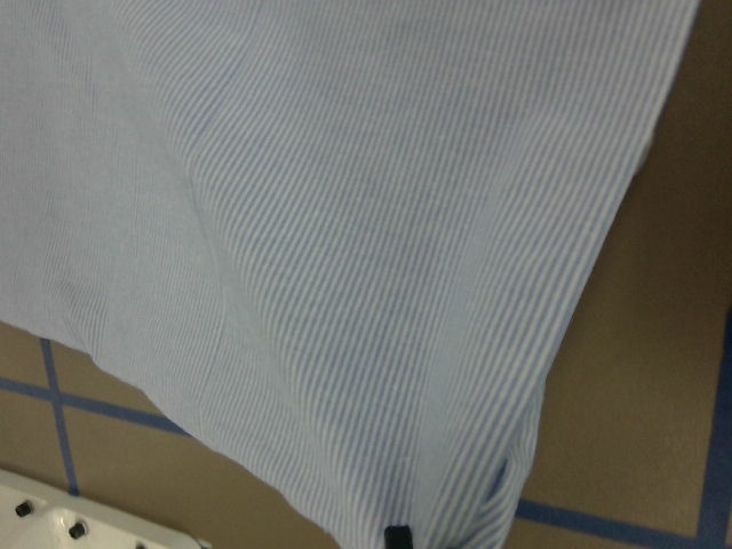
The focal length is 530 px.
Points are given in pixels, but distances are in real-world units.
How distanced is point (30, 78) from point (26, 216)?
80 mm

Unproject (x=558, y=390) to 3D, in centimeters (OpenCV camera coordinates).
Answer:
(7.9, 4.9, 21.8)

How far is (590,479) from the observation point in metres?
0.221

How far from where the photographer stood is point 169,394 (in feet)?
0.918

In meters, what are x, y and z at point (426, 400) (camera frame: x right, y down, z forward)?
(0.021, 0.046, 0.188)

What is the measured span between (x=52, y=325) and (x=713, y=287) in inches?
13.48

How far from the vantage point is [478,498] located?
6.22 inches

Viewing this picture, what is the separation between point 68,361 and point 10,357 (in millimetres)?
66

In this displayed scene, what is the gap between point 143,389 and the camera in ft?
0.964

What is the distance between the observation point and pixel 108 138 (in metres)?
0.277

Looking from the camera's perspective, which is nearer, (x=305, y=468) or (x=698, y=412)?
(x=698, y=412)

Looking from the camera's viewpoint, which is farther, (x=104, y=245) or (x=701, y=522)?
(x=104, y=245)

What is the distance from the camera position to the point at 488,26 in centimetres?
19.4

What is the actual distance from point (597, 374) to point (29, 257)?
1.048 ft

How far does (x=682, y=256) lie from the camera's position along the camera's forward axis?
189mm

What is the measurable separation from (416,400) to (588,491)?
0.304 feet

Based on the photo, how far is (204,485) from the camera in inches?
12.70

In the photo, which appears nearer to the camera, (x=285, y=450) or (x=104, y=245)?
(x=285, y=450)

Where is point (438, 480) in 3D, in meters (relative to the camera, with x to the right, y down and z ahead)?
(0.022, 0.064, 0.162)

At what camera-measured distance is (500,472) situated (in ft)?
0.536

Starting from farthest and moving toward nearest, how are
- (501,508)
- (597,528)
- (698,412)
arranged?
(597,528)
(698,412)
(501,508)

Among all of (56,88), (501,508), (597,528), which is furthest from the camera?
(56,88)

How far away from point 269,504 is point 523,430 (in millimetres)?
188
